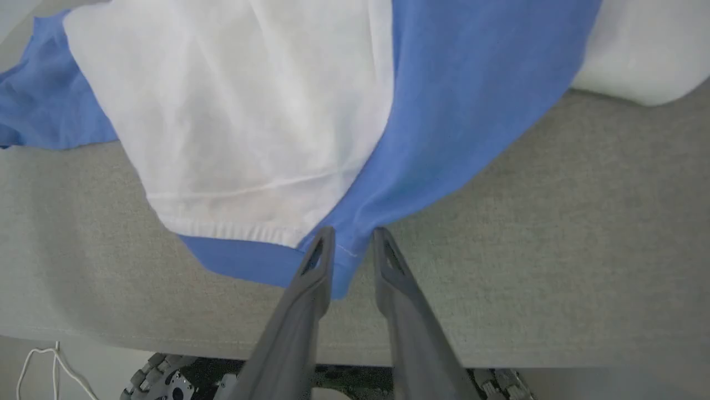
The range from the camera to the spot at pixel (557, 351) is 14.5 cm.
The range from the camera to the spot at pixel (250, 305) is 18.3 cm.
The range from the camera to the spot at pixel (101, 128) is 20.9 cm.
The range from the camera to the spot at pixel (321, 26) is 11.9 cm.
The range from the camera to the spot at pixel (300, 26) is 12.0 cm.
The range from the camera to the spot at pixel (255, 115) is 12.9 cm.
